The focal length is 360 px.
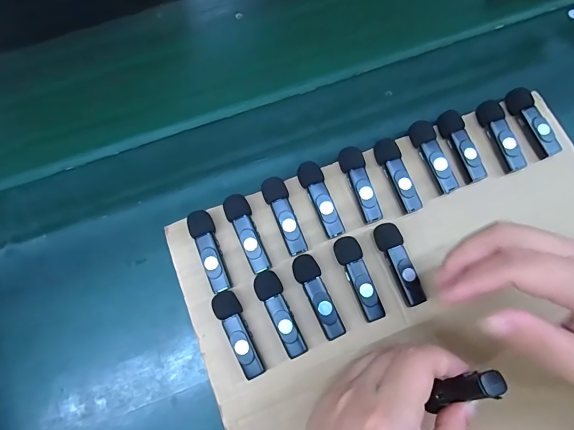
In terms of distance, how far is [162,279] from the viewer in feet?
0.934

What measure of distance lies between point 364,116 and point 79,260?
26.6 centimetres

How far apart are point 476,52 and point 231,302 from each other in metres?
0.324

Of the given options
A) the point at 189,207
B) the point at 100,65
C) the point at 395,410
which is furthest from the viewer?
the point at 100,65

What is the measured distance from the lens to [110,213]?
0.986 ft

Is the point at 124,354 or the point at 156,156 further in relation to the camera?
the point at 156,156

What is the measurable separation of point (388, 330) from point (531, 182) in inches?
6.89

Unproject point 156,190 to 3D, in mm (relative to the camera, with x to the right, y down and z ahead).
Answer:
(-111, -21, 310)

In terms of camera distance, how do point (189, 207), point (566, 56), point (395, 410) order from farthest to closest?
point (566, 56), point (189, 207), point (395, 410)

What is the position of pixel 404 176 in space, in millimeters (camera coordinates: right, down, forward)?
(94, -31, 293)

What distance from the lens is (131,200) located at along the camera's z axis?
30.4 centimetres

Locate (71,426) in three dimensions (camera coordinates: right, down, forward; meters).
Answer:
(-0.152, 0.150, 0.257)

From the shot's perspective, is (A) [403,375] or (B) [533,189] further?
(B) [533,189]

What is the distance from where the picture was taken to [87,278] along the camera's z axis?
28.6 cm

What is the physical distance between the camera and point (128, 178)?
313 millimetres

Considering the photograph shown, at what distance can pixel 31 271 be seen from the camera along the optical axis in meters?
0.283

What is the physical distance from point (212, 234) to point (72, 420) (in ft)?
0.536

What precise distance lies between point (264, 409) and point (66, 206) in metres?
0.227

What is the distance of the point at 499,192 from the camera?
0.997 feet

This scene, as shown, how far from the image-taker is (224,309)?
266 mm

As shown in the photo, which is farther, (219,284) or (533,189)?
(533,189)

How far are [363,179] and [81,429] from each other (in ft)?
0.909

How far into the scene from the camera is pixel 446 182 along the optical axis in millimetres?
302
